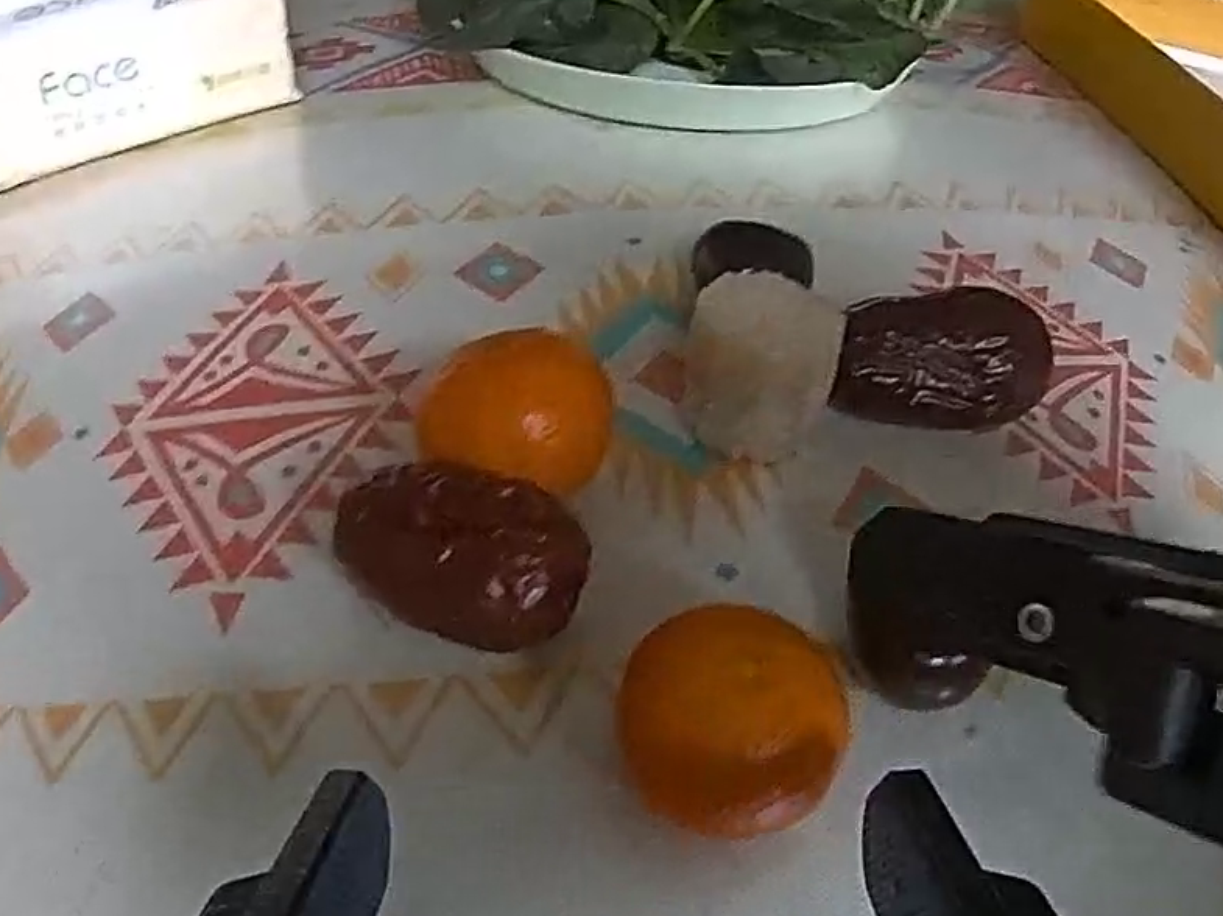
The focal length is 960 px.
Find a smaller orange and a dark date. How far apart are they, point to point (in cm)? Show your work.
Smaller orange: pixel (522, 405), depth ~ 16.2 cm
Dark date: pixel (479, 560), depth ~ 14.8 cm
Gap across the image ~ 2.6 cm
Depth gap = 16.2 - 14.8 = 1.4 cm
Straight-line distance = sqrt(gap across the image**2 + depth gap**2) = sqrt(2.6**2 + 1.4**2) = 3.0 cm
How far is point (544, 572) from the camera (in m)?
0.149
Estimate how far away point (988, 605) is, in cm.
11.9
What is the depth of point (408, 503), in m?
0.153
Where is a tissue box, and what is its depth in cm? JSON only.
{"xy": [21, 95], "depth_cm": 23.7}
